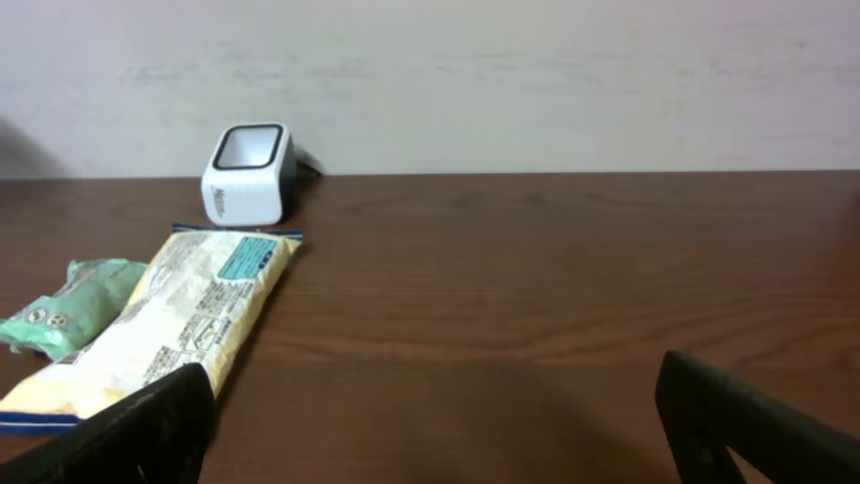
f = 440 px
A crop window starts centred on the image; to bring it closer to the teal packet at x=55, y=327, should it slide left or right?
Left

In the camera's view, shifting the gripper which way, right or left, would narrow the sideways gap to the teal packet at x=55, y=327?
Left

